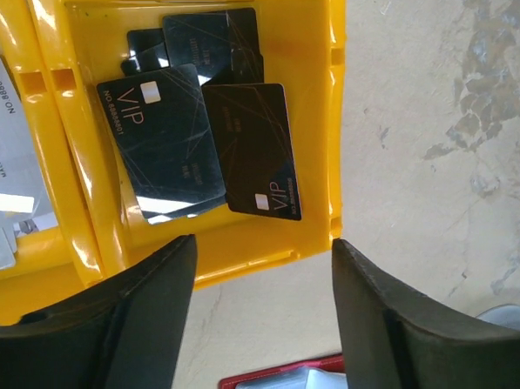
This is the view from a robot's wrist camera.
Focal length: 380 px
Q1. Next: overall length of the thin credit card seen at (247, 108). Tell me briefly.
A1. 8.1 cm end to end.

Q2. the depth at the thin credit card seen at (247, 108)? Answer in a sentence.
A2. It's 20.4 cm away.

